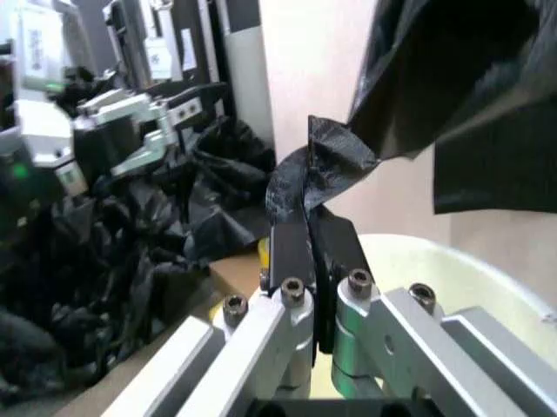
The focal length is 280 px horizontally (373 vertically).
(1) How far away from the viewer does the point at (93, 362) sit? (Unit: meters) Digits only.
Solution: 0.624
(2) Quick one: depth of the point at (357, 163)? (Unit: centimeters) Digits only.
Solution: 12.2
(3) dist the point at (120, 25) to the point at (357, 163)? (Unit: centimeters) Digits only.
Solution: 183.8
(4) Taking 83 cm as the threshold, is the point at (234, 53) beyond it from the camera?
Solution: yes
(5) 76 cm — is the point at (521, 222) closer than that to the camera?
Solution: yes
